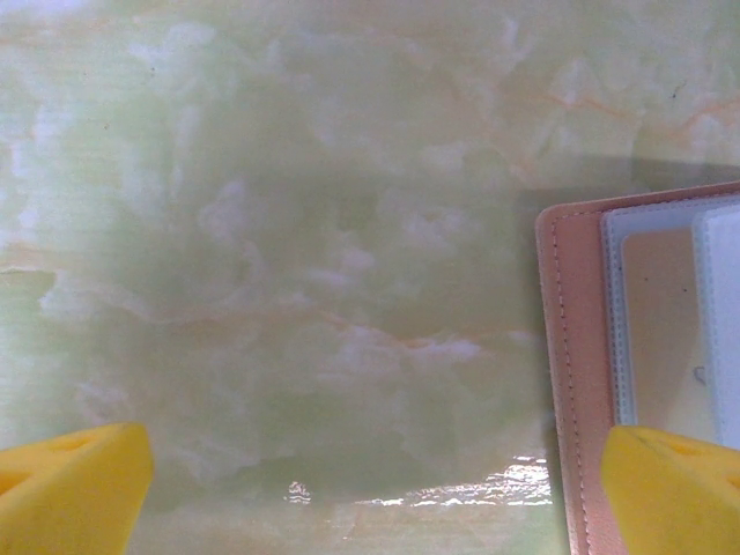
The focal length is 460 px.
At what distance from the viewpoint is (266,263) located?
109 millimetres

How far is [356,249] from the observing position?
112 mm

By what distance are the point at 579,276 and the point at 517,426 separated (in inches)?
1.64

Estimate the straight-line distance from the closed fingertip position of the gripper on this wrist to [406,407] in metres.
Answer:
0.021

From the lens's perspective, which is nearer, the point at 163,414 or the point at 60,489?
the point at 60,489

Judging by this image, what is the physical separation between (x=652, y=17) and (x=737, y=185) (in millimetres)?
50

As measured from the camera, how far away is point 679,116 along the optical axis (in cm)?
12.0

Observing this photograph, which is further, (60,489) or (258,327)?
(258,327)

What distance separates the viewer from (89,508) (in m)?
0.076

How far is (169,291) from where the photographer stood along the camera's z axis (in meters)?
0.107

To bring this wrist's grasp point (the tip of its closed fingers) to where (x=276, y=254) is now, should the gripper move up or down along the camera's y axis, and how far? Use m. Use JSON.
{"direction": "up", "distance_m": 0.035}

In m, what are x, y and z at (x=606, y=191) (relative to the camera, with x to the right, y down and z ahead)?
(0.062, -0.023, 0.119)

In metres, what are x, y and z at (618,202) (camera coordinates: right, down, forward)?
(0.064, -0.019, 0.117)

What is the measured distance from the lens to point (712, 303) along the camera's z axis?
10.5 centimetres

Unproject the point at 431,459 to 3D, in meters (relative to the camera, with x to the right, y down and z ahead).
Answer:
(0.016, 0.046, 0.115)

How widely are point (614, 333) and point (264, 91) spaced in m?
0.107

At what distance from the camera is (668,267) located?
0.370ft

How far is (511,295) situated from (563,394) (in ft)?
0.098

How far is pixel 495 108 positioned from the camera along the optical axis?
0.115 metres

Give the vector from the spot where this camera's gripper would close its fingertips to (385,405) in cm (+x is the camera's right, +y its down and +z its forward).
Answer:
(0.3, 0.2, 1.8)

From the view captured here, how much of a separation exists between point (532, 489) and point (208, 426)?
8.4cm

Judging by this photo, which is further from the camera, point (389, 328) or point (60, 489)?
point (389, 328)

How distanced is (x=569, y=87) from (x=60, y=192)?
127mm

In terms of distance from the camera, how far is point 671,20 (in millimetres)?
119

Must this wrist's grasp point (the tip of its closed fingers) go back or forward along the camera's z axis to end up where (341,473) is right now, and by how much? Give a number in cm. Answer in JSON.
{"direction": "forward", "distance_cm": 1.8}
